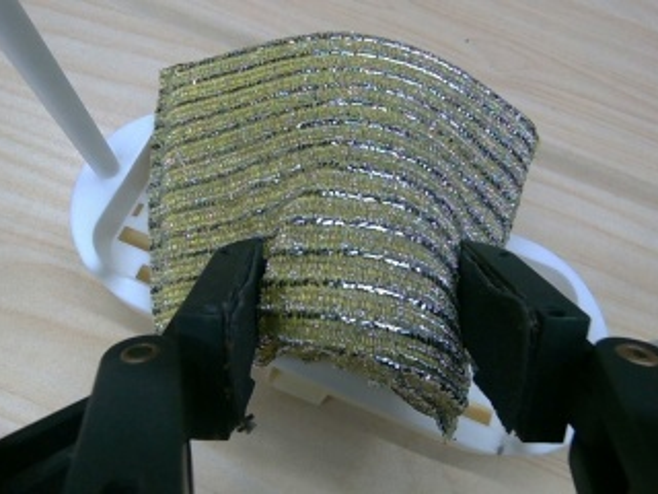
### What depth does the camera see the spot at [282, 202] at (centimetres)? Number only.
9.6

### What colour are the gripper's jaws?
Black

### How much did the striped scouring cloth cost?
The photo can't show what the cloth cost.

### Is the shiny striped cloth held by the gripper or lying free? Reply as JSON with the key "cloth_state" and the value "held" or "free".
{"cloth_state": "held"}

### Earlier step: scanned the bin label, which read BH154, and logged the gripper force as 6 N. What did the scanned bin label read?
BH154

